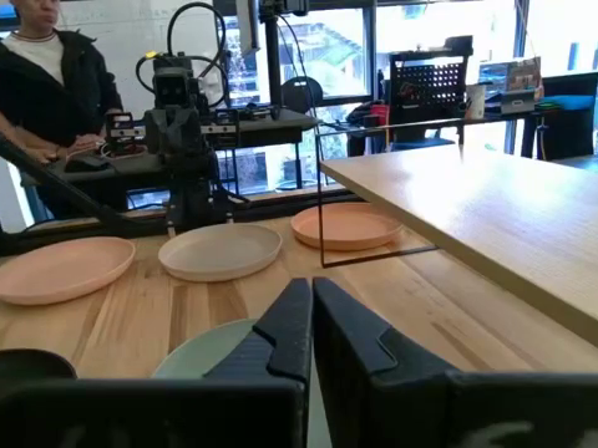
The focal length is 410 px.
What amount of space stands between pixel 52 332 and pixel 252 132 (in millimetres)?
758

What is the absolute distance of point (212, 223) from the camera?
0.751m

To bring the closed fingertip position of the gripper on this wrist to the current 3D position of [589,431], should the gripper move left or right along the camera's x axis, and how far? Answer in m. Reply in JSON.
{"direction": "right", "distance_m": 0.023}

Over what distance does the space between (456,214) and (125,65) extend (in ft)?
9.074

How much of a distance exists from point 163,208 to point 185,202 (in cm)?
15.0

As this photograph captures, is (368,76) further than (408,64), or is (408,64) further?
(368,76)

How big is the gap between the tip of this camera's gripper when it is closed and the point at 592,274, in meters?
0.162

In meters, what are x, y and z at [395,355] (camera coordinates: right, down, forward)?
(0.015, 0.021, 0.065)

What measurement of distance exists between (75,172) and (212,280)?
0.716 metres

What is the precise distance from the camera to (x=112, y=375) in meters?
0.370

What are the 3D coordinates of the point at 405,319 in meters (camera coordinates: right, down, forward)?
(0.112, 0.101, 0.434)

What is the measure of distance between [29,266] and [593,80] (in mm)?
4429

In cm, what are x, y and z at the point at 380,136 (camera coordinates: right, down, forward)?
(46.6, -50.7, 236.7)

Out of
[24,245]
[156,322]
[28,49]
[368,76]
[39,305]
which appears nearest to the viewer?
[156,322]

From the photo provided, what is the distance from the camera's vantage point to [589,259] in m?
0.214

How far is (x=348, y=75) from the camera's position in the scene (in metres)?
3.399

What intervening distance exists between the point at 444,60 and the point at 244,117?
155.9 cm

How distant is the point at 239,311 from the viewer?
467 mm

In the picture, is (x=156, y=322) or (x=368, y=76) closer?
(x=156, y=322)

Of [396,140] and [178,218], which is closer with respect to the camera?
[178,218]

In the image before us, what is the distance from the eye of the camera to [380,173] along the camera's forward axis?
0.432 m

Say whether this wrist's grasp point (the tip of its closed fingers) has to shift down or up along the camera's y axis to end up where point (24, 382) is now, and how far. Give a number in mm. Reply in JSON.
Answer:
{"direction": "down", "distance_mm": 125}

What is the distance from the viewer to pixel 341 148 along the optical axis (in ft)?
9.140

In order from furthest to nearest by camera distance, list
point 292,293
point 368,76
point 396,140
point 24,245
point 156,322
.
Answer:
point 368,76 → point 396,140 → point 24,245 → point 156,322 → point 292,293

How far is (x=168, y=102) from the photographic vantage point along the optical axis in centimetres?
55.9

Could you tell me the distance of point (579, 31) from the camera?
3.819 meters

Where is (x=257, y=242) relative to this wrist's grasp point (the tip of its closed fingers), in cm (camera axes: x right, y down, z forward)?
(-7.3, 1.1, 55.5)
